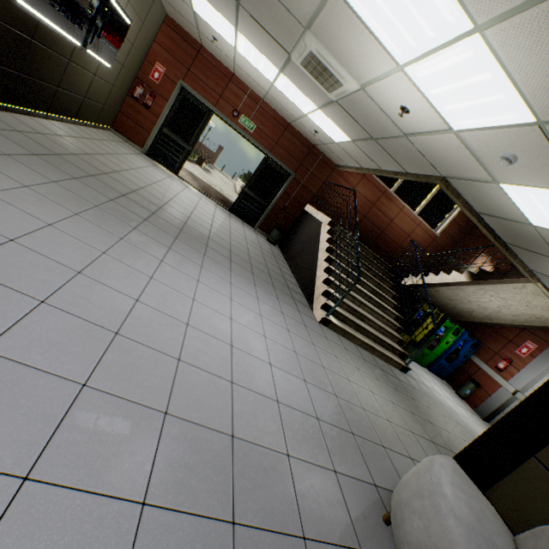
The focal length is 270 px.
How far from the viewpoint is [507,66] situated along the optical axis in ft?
6.95

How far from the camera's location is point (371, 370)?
197 inches

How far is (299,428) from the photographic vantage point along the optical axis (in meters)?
2.43

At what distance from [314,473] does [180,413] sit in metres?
1.15

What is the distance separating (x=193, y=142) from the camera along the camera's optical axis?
27.6ft

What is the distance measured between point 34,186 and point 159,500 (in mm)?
3296

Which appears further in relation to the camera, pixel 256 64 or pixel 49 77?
pixel 256 64

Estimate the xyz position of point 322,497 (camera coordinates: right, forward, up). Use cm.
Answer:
(35, 197, -161)

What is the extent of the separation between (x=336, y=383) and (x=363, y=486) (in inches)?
53.9

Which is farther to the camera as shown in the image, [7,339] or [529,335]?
[529,335]

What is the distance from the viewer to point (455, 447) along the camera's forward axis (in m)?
4.44

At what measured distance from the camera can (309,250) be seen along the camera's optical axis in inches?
299

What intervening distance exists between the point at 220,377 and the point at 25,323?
1.37 metres

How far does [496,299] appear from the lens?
7.05 meters

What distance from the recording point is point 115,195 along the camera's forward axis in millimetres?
4168

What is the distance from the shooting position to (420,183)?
9.92 m

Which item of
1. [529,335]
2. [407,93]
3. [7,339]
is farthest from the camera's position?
[529,335]

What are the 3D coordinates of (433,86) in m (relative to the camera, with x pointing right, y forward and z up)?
(1.65, 2.84, 1.95)

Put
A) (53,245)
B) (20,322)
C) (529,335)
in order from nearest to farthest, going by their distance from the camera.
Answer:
(20,322), (53,245), (529,335)

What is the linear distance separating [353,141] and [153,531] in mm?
6631

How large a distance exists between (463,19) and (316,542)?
12.2 feet

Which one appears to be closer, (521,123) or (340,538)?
(340,538)

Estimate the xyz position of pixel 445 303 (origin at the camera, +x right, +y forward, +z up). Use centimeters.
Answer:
(524, 841, -88)
